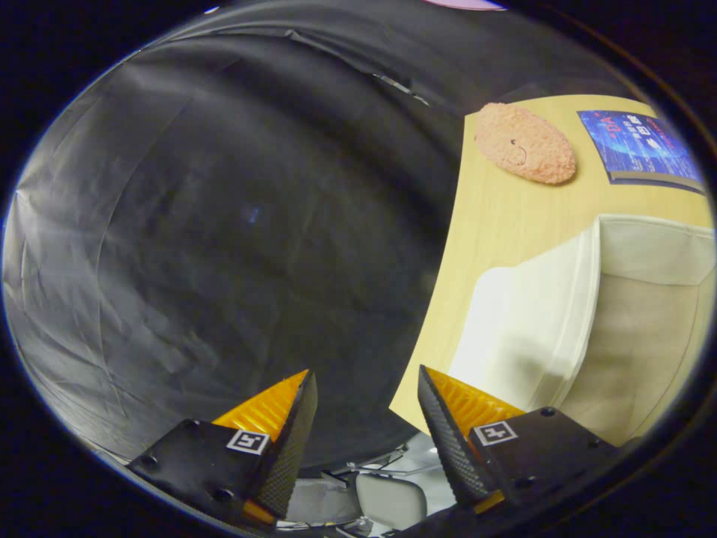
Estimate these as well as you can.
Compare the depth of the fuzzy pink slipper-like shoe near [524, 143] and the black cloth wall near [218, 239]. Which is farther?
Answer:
The more distant is the black cloth wall.
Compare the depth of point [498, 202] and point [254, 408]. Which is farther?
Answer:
The more distant is point [498, 202].
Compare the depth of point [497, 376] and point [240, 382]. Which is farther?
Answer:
The more distant is point [240, 382].
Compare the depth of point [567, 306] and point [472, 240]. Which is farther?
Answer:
The more distant is point [472, 240].
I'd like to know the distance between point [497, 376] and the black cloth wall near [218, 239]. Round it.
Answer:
Straight line: 21 in.
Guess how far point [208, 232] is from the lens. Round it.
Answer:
Roughly 15 in.
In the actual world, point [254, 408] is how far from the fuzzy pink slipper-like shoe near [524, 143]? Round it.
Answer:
Roughly 17 in.
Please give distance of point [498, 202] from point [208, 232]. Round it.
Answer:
It's about 21 in.
